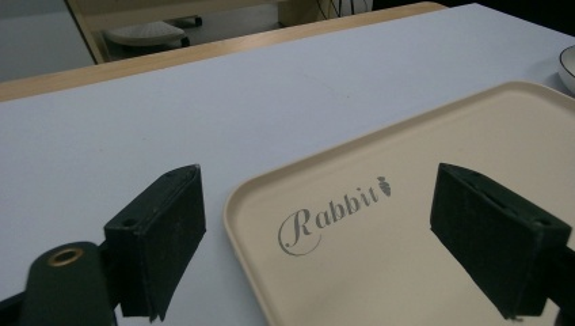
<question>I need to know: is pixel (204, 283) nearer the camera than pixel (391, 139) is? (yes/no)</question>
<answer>Yes</answer>
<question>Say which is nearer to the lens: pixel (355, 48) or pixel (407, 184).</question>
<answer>Pixel (407, 184), by the look of it.</answer>
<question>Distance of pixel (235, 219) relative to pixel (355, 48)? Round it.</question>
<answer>Just about 0.32 meters.</answer>
